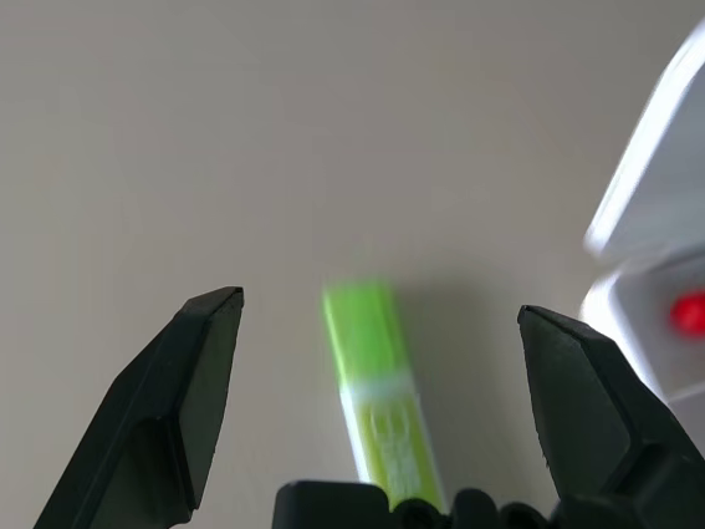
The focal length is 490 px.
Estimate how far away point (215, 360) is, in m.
0.10
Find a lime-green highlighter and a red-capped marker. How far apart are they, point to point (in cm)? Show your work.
Lime-green highlighter: at (392, 448), depth ≈ 15.1 cm
Red-capped marker: at (704, 313), depth ≈ 17.3 cm
Offset in the image plane ≈ 12.0 cm
Depth offset = 17.3 - 15.1 = 2.2 cm
Distance = √(offset in the image plane² + depth offset²) = √(12.0² + 2.2²) = 12.2 cm
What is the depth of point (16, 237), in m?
0.19
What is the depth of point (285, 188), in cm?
19.8
